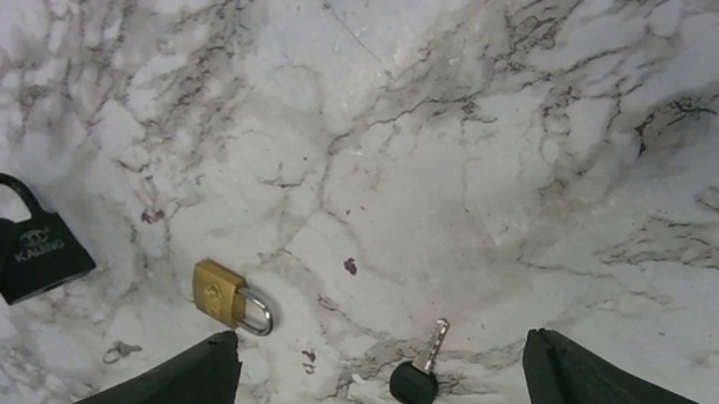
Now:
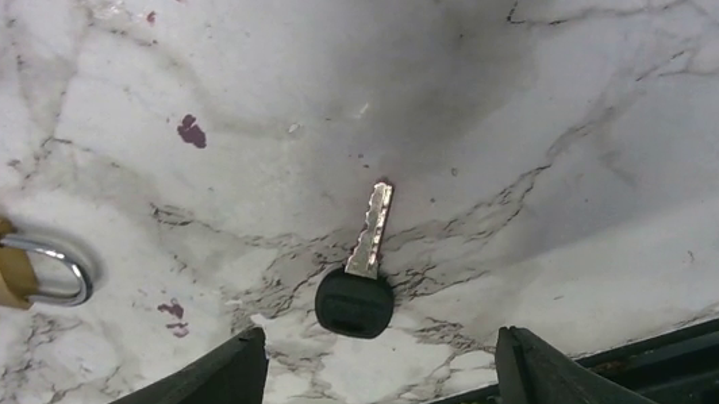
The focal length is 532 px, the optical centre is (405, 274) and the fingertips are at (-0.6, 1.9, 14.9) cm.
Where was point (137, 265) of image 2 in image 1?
[299, 324]
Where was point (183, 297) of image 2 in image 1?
[317, 350]
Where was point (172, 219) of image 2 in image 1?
[326, 305]
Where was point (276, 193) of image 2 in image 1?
[385, 309]
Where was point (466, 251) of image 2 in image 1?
[485, 375]
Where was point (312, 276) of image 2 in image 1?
[393, 361]
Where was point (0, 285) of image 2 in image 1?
[228, 312]
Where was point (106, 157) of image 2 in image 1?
[304, 265]
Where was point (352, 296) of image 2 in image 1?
[412, 380]
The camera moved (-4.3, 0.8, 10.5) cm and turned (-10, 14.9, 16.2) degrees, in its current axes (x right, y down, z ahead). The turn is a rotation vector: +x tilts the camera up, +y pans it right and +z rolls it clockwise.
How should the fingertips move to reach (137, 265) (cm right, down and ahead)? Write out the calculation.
Match in image 1: (299, 324)
Lens distortion: small
Corrected for the turn = (299, 324) rotated by (10, -14.9, -16.2) degrees = (153, 283)
Shift in y = 283 - 265 = 18 px
Pixels from centre = 283 - 274 = 9 px
Depth = (focal length * move down - pixels from centre * move ahead) / shift = (532 * 0.8 - 9 * 10.5) / 18 = (425.6 - 94.5) / 18 = 331.1 / 18 = 18.4 cm
Right of the camera = (x - centre x) * depth / focal length = (137 - 405) * 18.4 / 532 = -9.3 cm
Down from the camera = (y - centre y) * depth / focal length = (265 - 274) * 18.4 / 532 = -0.3 cm
From the fingertips = (right, down, depth) - fingertips = (-9.3, -0.3, 18.4) - (-0.6, 1.9, 14.9) = (-8.7, -2.2, 3.5) cm
Between the fingers? no
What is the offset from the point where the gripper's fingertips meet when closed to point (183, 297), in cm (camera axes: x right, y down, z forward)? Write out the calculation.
Match in image 1: (317, 350)
Lens distortion: small
Corrected for the turn = (317, 350) rotated by (10, -14.9, -16.2) degrees = (183, 303)
Shift in y = 303 - 297 = 6 px, too small to triangulate
Depth ~ 19.4 cm
Right of the camera = (x - centre x) * depth / focal length = (183 - 405) * 19.4 / 532 = -8.1 cm
Down from the camera = (y - centre y) * depth / focal length = (297 - 274) * 19.4 / 532 = 0.8 cm
From the fingertips = (right, down, depth) - fingertips = (-8.1, 0.8, 19.4) - (-0.6, 1.9, 14.9) = (-7.5, -1.1, 4.5) cm
Between the fingers? no
